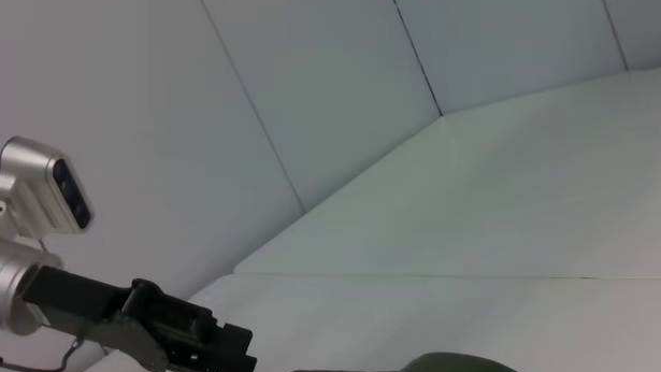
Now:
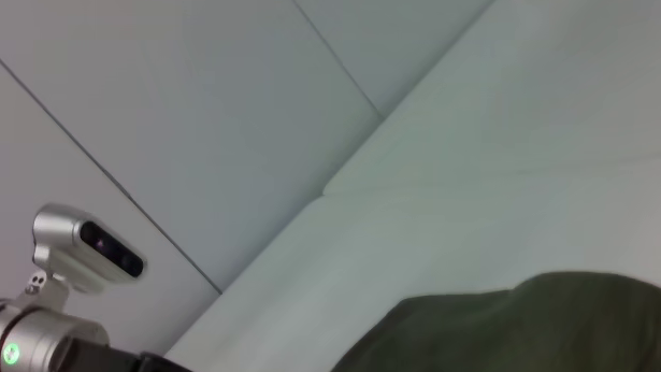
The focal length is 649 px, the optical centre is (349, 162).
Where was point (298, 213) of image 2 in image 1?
[203, 286]
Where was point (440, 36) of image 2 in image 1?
[371, 147]
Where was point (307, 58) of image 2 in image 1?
[245, 140]
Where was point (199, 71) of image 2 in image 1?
[138, 129]
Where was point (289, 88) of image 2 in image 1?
[222, 164]
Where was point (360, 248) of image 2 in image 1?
[261, 323]
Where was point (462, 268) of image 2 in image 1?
[357, 347]
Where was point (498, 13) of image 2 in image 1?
[426, 138]
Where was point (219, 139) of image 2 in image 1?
[142, 198]
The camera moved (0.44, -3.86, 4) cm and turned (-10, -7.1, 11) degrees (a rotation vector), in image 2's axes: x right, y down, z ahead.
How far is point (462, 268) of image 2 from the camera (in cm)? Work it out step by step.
In image 1: (357, 347)
Lens distortion: small
Corrected for the turn = (357, 347) rotated by (10, 7.1, -11) degrees = (460, 219)
Parallax in y = 219 - 268 = -49 px
Pixels from centre = 219 - 162 = 57 px
Depth = (focal length * move down - pixels from centre * move ahead) / parallax = (649 * (-3.86) - 57 * 4) / (-49) = (-2505.14 - 228) / (-49) = -2733.14 / (-49) = 55.8 cm
